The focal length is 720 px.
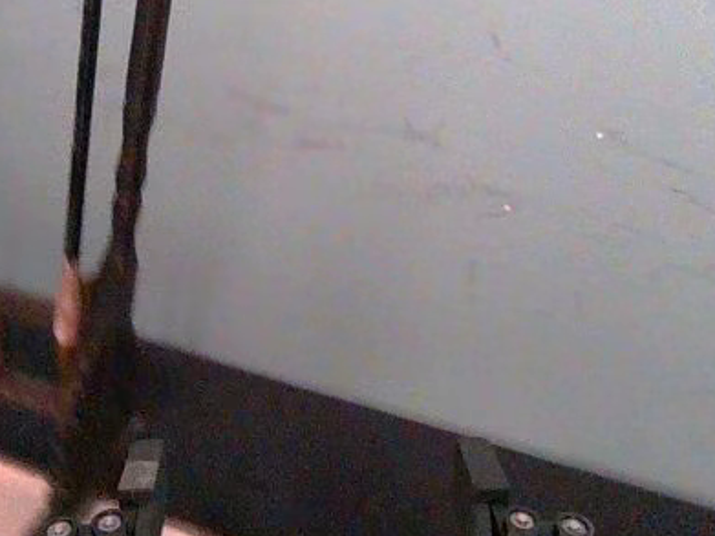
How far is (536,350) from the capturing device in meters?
0.457

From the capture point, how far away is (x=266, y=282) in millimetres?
471

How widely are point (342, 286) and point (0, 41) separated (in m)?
0.275

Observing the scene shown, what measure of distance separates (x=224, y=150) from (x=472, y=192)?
153 millimetres

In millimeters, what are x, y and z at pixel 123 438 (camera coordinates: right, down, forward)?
(-119, 86, 358)

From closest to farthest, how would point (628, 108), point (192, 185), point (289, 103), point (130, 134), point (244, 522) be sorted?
point (130, 134), point (244, 522), point (628, 108), point (289, 103), point (192, 185)

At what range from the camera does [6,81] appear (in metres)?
0.451

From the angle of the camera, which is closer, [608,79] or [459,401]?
[608,79]

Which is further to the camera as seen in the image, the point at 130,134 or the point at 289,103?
the point at 289,103

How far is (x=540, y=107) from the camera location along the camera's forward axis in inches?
15.83

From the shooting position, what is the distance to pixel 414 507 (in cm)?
40.5

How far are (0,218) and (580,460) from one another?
16.73 inches

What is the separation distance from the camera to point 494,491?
149mm

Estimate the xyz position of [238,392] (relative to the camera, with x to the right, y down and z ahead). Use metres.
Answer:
(-0.078, 0.080, 0.465)

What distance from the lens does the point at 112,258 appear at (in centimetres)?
29.3

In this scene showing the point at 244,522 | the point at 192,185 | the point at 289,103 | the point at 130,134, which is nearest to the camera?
the point at 130,134

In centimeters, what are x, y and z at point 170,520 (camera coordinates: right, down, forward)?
(-9.2, 12.4, 35.1)

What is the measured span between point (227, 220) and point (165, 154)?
5.8 cm

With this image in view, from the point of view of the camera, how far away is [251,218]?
0.457 meters

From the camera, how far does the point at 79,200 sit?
0.278 metres

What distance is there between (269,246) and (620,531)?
263mm

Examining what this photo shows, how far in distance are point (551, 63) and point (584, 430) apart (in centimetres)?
22.8

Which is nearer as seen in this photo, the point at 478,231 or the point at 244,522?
the point at 244,522
